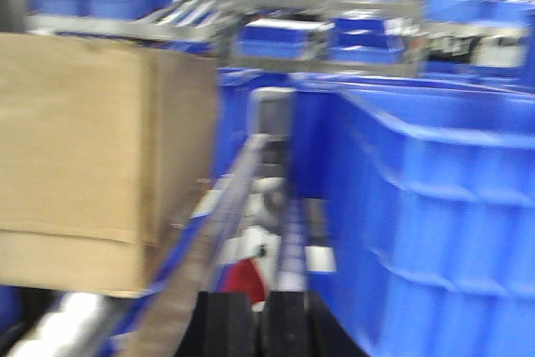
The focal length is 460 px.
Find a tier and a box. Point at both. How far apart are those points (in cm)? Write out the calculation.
Tier: at (442, 224), depth ≈ 24.7 cm
Box: at (70, 151), depth ≈ 32.7 cm
Offset across the image ≈ 23.6 cm
Depth offset = 32.7 − 24.7 = 8.0 cm
Total distance = √(offset across the image² + depth offset²) = √(23.6² + 8.0²) = 24.9 cm
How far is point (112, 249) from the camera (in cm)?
35.0
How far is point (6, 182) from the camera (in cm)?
33.8
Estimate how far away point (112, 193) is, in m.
0.336
